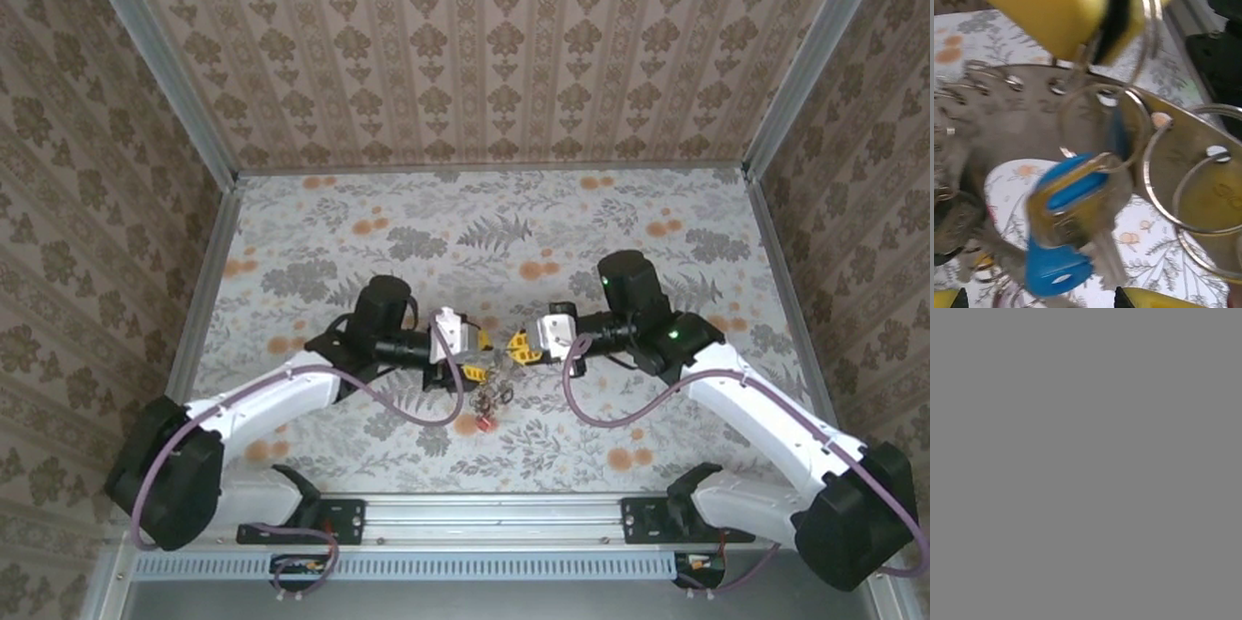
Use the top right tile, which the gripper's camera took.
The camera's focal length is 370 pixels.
What's the approach distance from the fingertips to the blue-headed key located at (1060, 260) in m? Return JSON.
Answer:
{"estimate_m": 0.011}
what sideways move puts the gripper in line with the black-headed key located at (945, 222) in m? Return JSON. Positive means right.
Answer:
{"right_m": -0.034}
Please report the distance between the lens and the black-headed key located at (945, 222). Measure in m. Return JSON.
Answer:
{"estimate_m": 0.131}
how far left right up down to get on the blue-headed key located at (1060, 260)
Measure in m. Return JSON. Count right and up as positive.
Answer:
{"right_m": 0.005, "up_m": 0.006}
